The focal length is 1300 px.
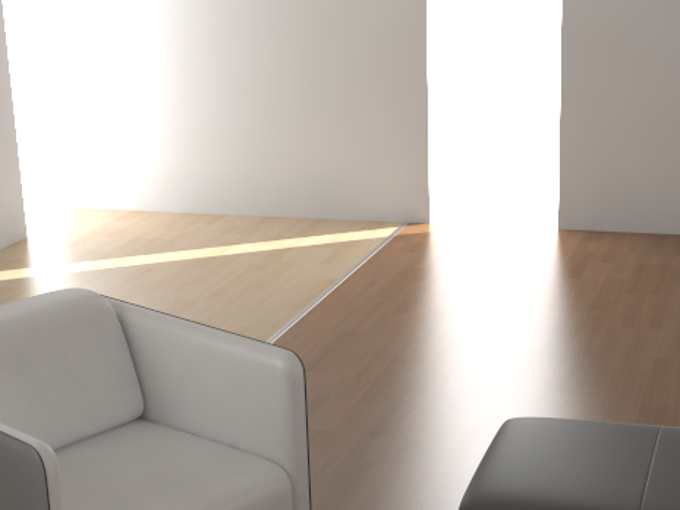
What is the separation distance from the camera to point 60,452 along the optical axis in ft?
10.9

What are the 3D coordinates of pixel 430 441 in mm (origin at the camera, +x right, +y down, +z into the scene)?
(294, 611, 4231)

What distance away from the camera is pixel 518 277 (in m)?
6.05

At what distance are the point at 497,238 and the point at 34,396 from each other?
386 centimetres

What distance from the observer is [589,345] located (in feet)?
16.7

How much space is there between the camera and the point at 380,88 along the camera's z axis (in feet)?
23.0

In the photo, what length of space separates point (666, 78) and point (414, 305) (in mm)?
1910

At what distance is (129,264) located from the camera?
6.50 metres

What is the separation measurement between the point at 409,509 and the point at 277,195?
12.5 feet

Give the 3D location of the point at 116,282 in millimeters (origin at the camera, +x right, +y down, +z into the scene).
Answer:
(-1070, 131, 6204)

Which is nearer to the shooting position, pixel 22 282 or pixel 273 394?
pixel 273 394

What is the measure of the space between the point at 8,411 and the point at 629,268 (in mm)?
3649

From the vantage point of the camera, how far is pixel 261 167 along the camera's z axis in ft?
24.2

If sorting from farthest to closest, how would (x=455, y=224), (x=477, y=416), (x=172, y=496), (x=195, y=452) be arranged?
1. (x=455, y=224)
2. (x=477, y=416)
3. (x=195, y=452)
4. (x=172, y=496)

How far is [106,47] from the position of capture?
747cm

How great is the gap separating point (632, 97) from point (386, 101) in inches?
51.0

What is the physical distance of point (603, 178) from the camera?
676cm

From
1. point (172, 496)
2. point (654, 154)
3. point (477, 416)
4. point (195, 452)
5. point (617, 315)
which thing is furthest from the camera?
point (654, 154)

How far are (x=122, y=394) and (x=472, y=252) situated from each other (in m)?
3.30

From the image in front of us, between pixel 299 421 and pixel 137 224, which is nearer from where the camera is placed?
pixel 299 421

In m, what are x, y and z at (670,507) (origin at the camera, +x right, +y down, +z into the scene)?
(0.75, 0.58, 2.96)

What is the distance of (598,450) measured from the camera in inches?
129

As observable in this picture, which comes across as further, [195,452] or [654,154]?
[654,154]
